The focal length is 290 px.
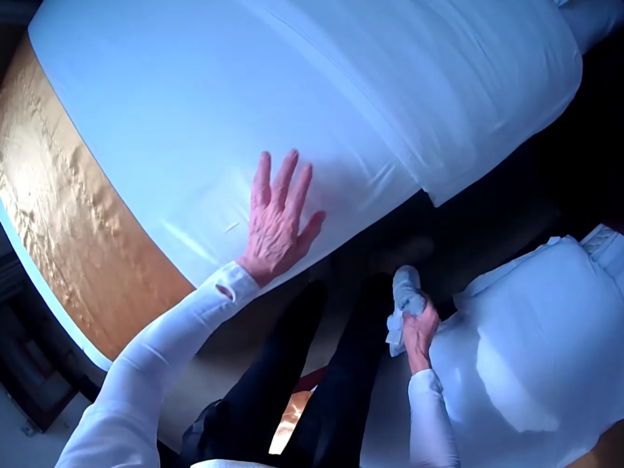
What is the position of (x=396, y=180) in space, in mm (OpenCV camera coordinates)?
(124, -79, 405)

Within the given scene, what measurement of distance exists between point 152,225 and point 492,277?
2.637 feet

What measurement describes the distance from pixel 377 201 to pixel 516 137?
27.8cm

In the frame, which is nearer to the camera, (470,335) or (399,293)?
(399,293)

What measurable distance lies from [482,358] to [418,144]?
1.737 feet

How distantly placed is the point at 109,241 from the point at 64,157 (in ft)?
0.739

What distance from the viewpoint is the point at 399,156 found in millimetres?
375

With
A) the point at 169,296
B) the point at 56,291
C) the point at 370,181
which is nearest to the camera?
the point at 370,181

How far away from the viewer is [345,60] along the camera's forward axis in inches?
12.65

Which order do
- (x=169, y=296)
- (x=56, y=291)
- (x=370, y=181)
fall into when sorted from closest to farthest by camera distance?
(x=370, y=181)
(x=169, y=296)
(x=56, y=291)

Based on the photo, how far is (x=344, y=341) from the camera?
69.0 cm

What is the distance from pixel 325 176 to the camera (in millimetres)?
396

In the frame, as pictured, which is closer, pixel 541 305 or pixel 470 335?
pixel 541 305

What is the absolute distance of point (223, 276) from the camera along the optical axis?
13.50 inches

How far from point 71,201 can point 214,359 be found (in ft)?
2.959

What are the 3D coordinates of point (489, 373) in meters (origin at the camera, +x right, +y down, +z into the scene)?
(0.418, 0.313, 0.518)

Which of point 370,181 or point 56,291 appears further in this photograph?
point 56,291

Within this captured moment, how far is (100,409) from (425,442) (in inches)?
16.85

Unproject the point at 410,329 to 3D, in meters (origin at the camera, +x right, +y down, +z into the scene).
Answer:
(0.179, 0.170, 0.478)

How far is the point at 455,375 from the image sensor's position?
1.898ft

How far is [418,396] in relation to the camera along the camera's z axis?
390mm

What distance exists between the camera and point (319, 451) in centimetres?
39.2

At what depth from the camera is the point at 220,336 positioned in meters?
1.088
